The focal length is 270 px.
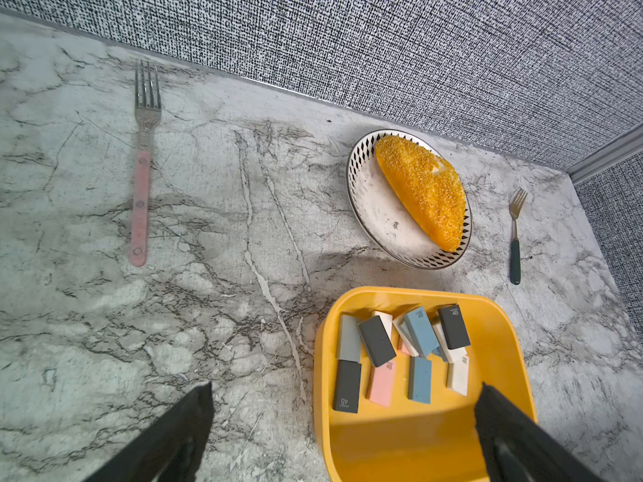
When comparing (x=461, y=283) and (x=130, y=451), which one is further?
(x=461, y=283)

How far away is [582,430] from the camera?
36.2cm

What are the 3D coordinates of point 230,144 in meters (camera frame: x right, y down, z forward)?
(-0.107, -0.107, 0.332)

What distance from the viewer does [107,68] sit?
1.029 feet

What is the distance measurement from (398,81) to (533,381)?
46.5cm

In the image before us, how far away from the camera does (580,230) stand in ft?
1.793

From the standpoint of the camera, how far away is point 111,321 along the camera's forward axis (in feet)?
0.772

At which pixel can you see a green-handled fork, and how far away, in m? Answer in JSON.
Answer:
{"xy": [515, 250], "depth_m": 0.443}

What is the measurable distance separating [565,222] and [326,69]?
0.560 metres

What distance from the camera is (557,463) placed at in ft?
0.185

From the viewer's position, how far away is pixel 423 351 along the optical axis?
0.278 metres

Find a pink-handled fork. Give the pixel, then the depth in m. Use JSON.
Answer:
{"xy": [140, 199], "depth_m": 0.274}

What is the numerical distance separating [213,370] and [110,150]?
0.746 ft

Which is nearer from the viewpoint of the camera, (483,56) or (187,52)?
(187,52)

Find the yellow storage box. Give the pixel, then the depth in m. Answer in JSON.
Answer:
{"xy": [404, 438], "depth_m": 0.275}

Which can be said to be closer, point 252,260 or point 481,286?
point 252,260

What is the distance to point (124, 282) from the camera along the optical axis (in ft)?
0.814

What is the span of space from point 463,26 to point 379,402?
46.6cm

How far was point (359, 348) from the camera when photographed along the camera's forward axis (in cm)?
27.9

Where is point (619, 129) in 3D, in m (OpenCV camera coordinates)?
(0.652, -0.229, 0.550)

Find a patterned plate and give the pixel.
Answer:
(366, 208)
